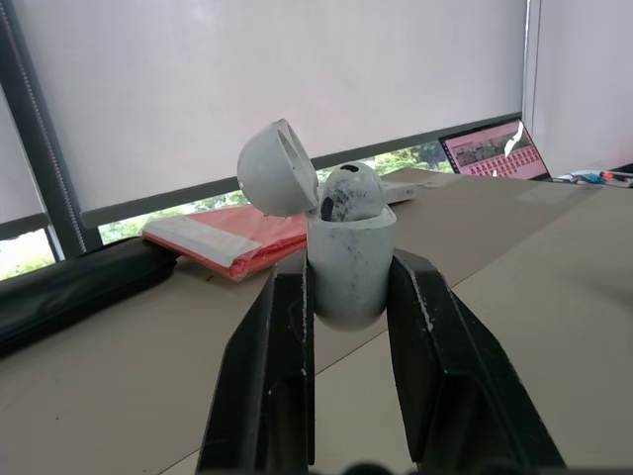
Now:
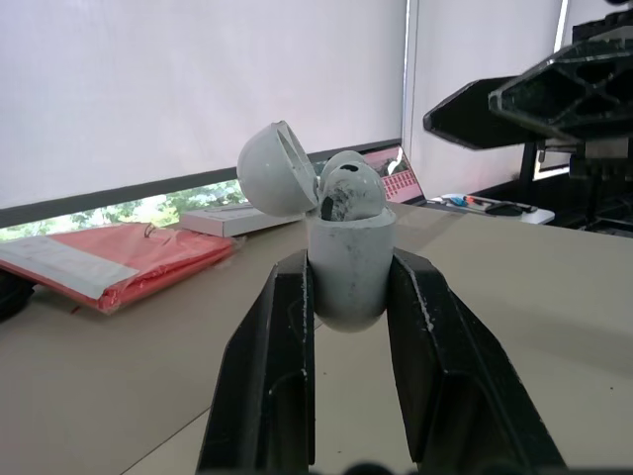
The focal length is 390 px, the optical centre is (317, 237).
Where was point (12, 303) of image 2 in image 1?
[162, 270]
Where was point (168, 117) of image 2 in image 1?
[281, 106]
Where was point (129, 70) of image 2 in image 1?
[247, 66]
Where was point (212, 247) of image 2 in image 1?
hidden
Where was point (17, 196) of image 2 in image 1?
[160, 184]
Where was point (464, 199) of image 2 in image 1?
[601, 175]
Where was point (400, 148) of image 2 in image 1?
[520, 123]
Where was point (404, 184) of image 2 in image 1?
[524, 161]
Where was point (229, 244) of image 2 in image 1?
hidden
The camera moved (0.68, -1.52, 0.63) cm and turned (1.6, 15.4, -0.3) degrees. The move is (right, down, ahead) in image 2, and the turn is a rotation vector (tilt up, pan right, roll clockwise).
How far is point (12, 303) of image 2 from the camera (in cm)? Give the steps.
Same point in image 1: (162, 270)
Lens distortion: small
Corrected for the turn = (162, 270) rotated by (-1.6, -15.4, 0.3) degrees = (21, 286)
Shift in y = 286 − 303 = -17 px
Pixels from centre = 286 − 237 = 49 px
Depth = (focal length × move down − pixels from centre × move ahead) ÷ shift = (390 × (-1.52) − 49 × 0.63) ÷ (-17) = (-592.8 − 30.87) ÷ (-17) = -623.67 ÷ (-17) = 36.7 cm
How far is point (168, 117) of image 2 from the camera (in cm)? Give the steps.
Same point in image 1: (281, 106)
Lens distortion: small
Corrected for the turn = (281, 106) rotated by (-1.6, -15.4, 0.3) degrees = (171, 110)
Shift in y = 110 − 117 = -7 px, too small to triangulate
Estimated depth ≈ 75.8 cm
